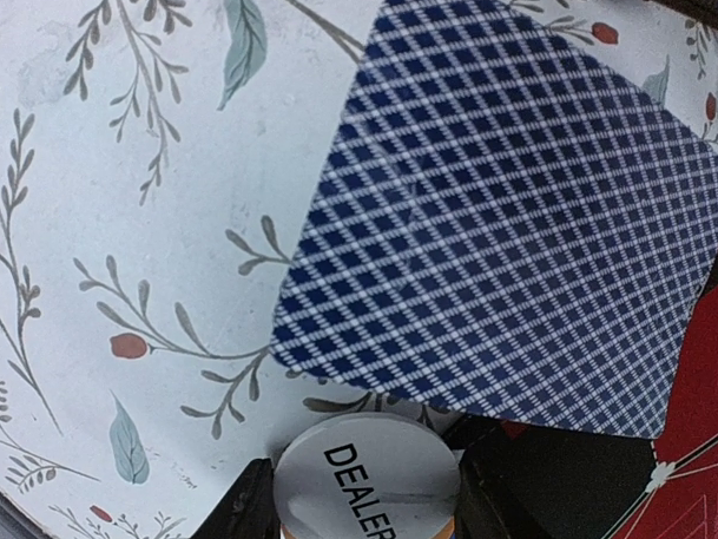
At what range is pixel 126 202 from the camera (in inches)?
3.14

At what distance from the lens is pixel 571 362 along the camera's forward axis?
0.198 feet

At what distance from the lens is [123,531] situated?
10.0 centimetres

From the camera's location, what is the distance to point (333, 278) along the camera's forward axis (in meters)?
0.06

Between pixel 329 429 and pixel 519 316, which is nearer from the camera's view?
pixel 519 316

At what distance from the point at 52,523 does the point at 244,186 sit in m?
0.14

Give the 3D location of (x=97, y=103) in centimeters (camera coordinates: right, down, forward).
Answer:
(-6.0, -3.8, 7.4)

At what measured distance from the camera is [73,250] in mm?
81

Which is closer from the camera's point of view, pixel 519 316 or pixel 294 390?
pixel 519 316

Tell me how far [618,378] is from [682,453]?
0.11m

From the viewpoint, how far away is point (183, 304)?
8.6cm

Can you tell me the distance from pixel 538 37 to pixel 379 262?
0.137ft

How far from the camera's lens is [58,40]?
0.07 m

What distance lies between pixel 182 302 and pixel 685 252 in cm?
10.8

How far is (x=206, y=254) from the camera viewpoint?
0.08 m

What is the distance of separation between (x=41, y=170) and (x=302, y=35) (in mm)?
70

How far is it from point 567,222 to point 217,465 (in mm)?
101

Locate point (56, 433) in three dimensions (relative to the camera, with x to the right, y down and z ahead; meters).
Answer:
(-0.091, 0.049, 0.090)

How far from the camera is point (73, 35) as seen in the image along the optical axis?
69 mm

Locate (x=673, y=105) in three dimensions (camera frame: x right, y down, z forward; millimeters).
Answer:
(92, -48, 86)

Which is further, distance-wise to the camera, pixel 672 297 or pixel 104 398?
pixel 104 398
